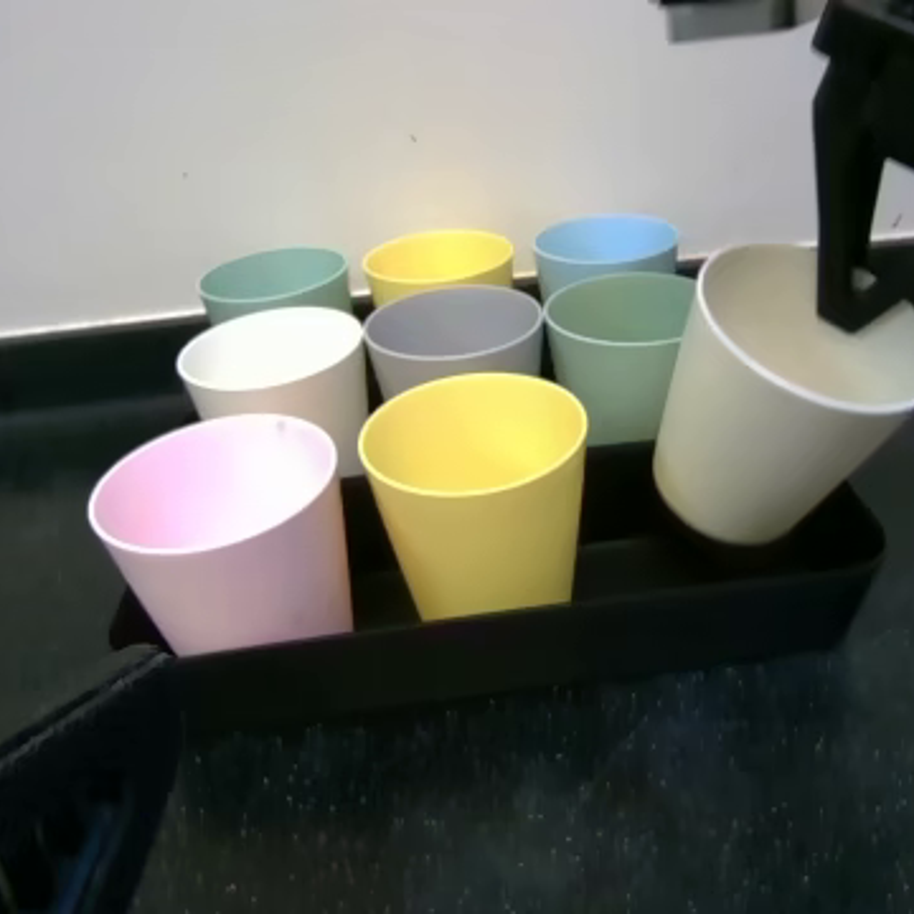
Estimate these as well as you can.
**Question:** If the photo were rotated 180 degrees, which side of the white cup located at (311, 382) would the yellow cup located at (476, 440) be on, left or right?
**Answer:** Left

**Question:** Starting at the middle of the photo, does the path to the black tray located at (689, 600) head away from or towards the right border?
**Answer:** Towards

**Question:** In the horizontal range covered by the yellow cup located at (476, 440) and the white cup located at (311, 382), is the white cup located at (311, 382) at the right or left end?
**Answer:** Left

